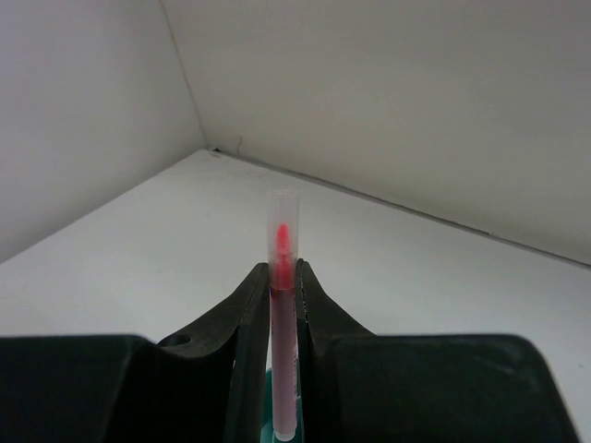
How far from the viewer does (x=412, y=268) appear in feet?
1.563

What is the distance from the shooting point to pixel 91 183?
26.69 inches

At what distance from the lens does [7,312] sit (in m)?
0.488

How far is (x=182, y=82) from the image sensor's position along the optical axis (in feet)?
2.533

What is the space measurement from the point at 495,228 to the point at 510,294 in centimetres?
12.3

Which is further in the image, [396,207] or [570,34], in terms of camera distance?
[396,207]

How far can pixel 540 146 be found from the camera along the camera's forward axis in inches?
16.69

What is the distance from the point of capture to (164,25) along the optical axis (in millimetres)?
709

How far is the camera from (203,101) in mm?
778

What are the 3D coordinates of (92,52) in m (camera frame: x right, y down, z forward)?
(-0.353, -0.297, 0.622)

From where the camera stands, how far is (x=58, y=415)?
3.0cm

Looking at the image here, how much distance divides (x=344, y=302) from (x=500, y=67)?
0.323 m

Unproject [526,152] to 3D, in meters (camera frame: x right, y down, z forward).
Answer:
(0.278, -0.086, 0.437)

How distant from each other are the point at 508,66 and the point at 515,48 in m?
0.019

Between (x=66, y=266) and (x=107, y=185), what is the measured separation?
206mm

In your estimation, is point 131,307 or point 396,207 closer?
point 131,307

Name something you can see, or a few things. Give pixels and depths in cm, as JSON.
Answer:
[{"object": "thin pink pen", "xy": [282, 230], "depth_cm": 14.0}]

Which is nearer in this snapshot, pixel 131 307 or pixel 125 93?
pixel 131 307
